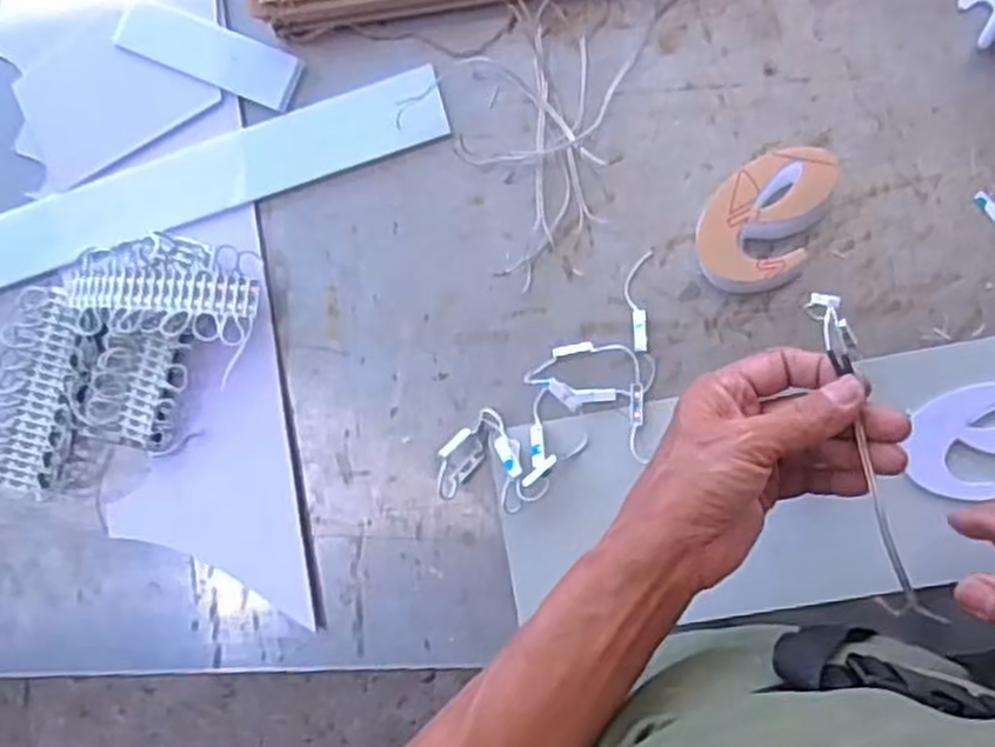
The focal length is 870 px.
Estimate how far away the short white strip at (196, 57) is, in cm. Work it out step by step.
Endpoints: (120, 15), (296, 87)
True size ≈ 13.0 cm
Size in the image = √((296 - 120)² + (87 - 15)²) = 190 px
Distance from the camera = focal length × true size / size in the image = 870 × 13.0 / 190 = 59.5 cm
